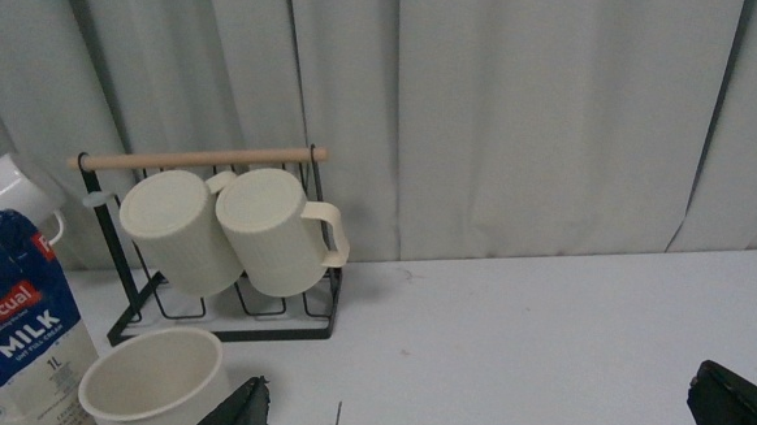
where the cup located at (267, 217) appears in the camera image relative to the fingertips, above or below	above
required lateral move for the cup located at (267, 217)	left
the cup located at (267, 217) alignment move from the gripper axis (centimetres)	13.3 left; 11.2 down
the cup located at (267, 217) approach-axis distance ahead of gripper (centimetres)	31.4
